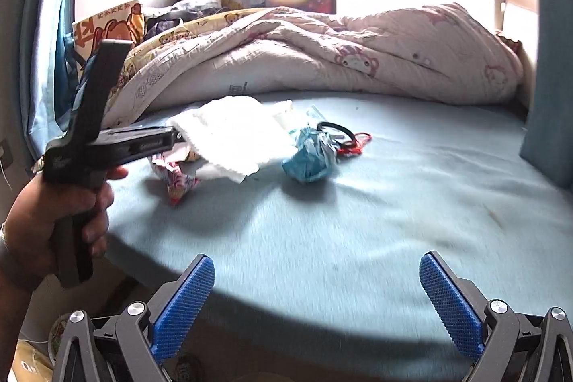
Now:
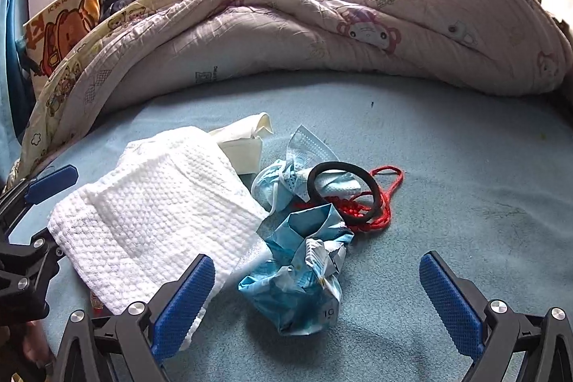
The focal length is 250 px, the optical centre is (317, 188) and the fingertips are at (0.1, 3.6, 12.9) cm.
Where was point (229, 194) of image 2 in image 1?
[267, 145]
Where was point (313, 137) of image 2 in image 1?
[319, 113]
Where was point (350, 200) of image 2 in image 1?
[339, 143]
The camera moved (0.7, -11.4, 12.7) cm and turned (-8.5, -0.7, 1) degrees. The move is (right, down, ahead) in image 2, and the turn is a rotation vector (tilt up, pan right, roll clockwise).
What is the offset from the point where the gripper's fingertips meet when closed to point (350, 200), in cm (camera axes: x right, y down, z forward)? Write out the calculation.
In image 1: (339, 143)
Lens distortion: small
Without the rotation = (339, 143) rotated by (8.5, 0.7, -1) degrees = (342, 103)
Disparity in y = 103 − 200 = -97 px
Pixels from centre = 103 − 188 = -85 px
Depth = (focal length × move down − pixels from centre × move ahead) / disparity = (250 × (-11.4) − (-85) × 12.7) / (-97) = (-2850 − (-1079.5)) / (-97) = -1770.5 / (-97) = 18.3 cm
Right of the camera = (x − centre x) × depth / focal length = (350 − 317) × 18.3 / 250 = 2.4 cm
Down from the camera = (y − centre y) × depth / focal length = (200 − 188) × 18.3 / 250 = 0.9 cm
Offset = (right, down, depth) − fingertips = (2.4, 0.9, 18.3) − (0.1, 3.6, 12.9) = (2.3, -2.7, 5.4) cm
Would closing now pinch that exact spot? no
